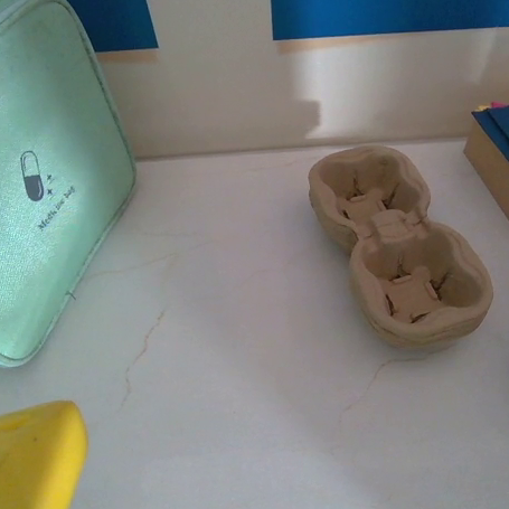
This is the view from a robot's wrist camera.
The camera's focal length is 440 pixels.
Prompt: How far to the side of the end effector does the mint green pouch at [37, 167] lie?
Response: Around 21.2 centimetres left.

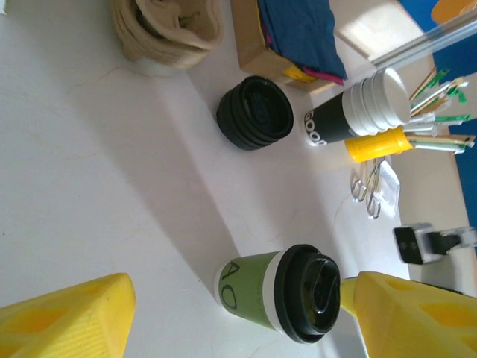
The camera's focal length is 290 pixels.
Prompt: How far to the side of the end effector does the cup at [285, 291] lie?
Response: Around 3.8 centimetres right.

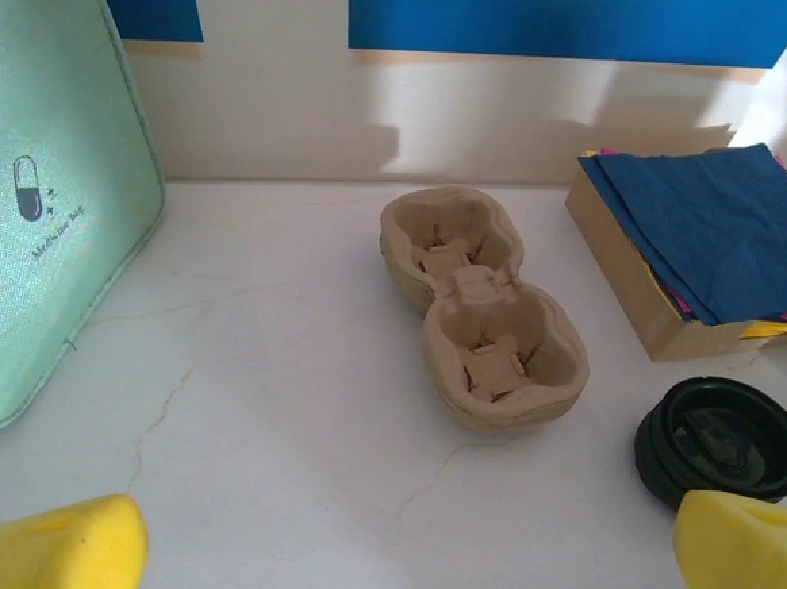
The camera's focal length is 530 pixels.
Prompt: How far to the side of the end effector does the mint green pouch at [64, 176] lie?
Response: Around 23.0 centimetres left.

